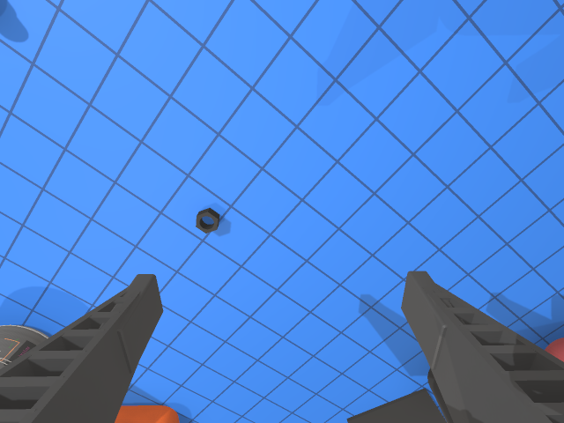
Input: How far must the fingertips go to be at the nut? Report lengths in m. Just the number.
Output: 0.132
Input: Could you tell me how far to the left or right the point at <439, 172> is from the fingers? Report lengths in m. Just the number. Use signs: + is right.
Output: 0.117
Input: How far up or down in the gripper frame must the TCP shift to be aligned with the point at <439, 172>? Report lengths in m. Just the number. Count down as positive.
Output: -0.013
